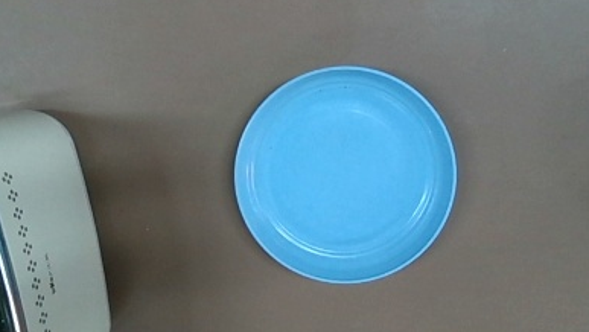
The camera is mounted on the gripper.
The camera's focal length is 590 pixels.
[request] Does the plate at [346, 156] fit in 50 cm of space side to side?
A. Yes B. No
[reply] A.
